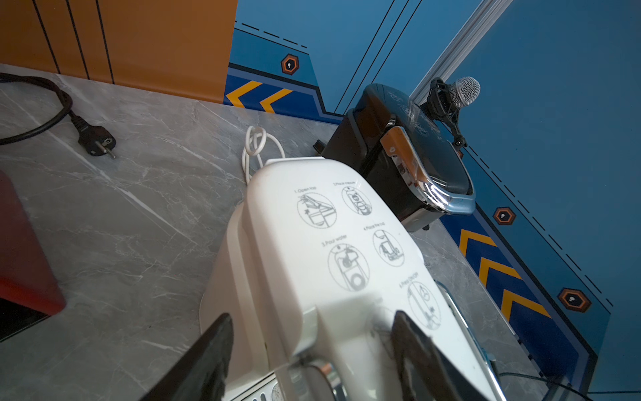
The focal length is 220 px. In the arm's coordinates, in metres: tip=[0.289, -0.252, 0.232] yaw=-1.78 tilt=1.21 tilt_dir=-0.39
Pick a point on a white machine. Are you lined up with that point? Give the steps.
White machine: at (319, 266)
Spot straight below the gripper: (313, 323)
Offset right in the image ≈ 0.001 m
Offset up in the image ≈ 0.022 m
Image right, in the arm's axes = (cos(yaw), sin(yaw)) = (cos(-1.78), sin(-1.78)) = (-0.208, -0.978)
Image up, in the arm's axes = (-sin(yaw), cos(yaw)) = (0.978, -0.208)
Move = offset right * image right + offset up * image up = 0.001 * (-0.208, -0.978) + 0.022 * (0.978, -0.208) = (0.021, -0.006) m
Target = tip + move = (0.289, -0.252) + (0.021, -0.006) = (0.310, -0.258) m
Length of the move = sqrt(0.021^2 + (-0.006)^2) = 0.022 m
Lined up (within 0.02 m)? 0.022 >= 0.02, so no
